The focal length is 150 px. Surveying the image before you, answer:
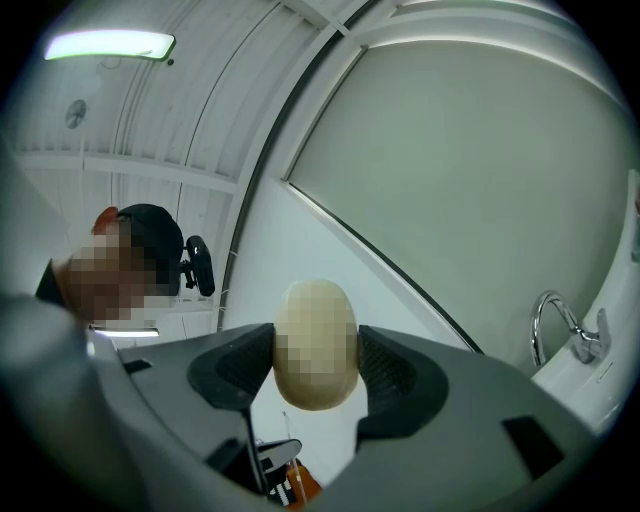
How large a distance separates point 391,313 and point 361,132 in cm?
92.4

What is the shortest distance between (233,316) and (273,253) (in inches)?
49.62

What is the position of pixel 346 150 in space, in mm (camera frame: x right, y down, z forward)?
(158, -608, 785)

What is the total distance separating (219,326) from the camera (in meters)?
2.223

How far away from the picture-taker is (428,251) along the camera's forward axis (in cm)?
49.3

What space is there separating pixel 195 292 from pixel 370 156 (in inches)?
99.29

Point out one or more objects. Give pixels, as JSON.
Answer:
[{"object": "soap", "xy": [315, 345]}]

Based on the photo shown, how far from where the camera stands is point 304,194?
3.391ft

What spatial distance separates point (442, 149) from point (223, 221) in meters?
1.816

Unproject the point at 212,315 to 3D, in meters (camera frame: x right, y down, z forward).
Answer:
(-1.644, 0.955, 1.939)

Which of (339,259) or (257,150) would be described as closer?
(339,259)

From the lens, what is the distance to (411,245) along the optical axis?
1.775 ft

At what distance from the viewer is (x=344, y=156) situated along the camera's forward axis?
79.4 centimetres

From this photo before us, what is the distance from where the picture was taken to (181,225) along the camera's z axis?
3.943ft

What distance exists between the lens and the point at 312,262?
68.4 centimetres

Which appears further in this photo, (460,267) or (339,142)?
(339,142)

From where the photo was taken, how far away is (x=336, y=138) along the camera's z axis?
0.846m

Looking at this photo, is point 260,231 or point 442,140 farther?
point 260,231
